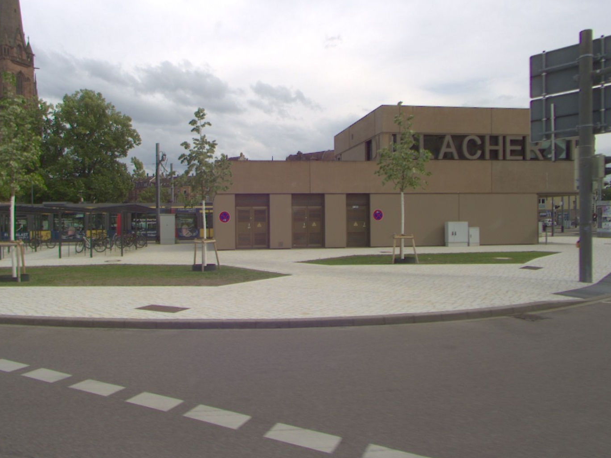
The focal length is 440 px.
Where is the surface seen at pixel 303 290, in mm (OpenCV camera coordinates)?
(-63, 1367, 10196)

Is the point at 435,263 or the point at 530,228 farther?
the point at 530,228

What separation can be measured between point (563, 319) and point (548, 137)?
7.00m

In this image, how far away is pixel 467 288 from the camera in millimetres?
10453

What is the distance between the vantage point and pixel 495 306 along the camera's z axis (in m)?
8.18

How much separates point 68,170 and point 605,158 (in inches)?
2511

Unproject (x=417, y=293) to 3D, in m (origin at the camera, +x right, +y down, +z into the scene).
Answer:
(2.36, 1.31, 9.68)

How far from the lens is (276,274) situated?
13.8 m

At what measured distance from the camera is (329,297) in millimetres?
9077

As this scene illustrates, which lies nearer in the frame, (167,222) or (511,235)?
(511,235)

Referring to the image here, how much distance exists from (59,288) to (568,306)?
10950mm

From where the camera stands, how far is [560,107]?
41.6 feet

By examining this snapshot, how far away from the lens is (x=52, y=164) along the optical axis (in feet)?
205

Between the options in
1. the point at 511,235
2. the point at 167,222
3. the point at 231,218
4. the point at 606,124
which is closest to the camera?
the point at 606,124

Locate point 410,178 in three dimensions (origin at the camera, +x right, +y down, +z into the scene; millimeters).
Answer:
(3933, -1831, 17121)

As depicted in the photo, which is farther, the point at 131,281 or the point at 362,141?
the point at 362,141

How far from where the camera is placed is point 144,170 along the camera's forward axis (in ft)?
219

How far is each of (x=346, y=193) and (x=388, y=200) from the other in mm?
2424

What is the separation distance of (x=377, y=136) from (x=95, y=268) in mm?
16336

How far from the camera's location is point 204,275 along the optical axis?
14080 millimetres

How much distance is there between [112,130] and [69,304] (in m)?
64.4

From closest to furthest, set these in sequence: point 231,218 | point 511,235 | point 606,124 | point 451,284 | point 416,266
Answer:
point 451,284
point 606,124
point 416,266
point 231,218
point 511,235

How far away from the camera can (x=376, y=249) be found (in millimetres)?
23401
